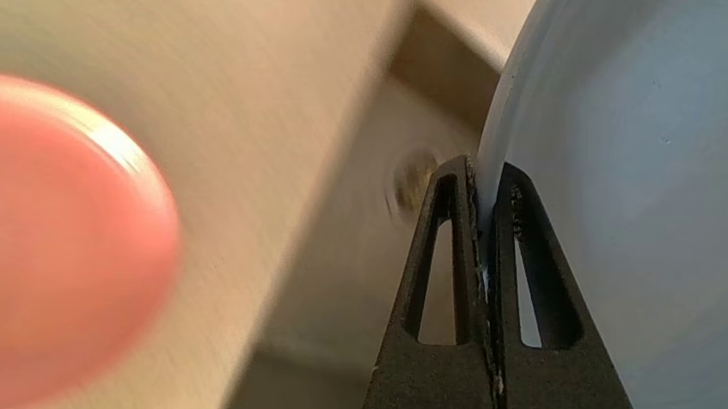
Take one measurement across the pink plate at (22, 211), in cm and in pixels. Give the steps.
Actual span ≈ 20.0 cm
Opposite edges: (22, 80), (22, 405)
Span in the image = 405 − 80 = 325 px
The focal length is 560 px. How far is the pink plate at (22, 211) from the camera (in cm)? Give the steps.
Depth = focal length × actual span / span in the image = 560 × 20.0 / 325 = 34.5 cm
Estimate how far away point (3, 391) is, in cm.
33.8
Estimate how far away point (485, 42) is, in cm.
57.9
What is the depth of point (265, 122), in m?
0.440
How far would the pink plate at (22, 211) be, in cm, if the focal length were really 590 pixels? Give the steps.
Depth = focal length × actual span / span in the image = 590 × 20.0 / 325 = 36.3 cm
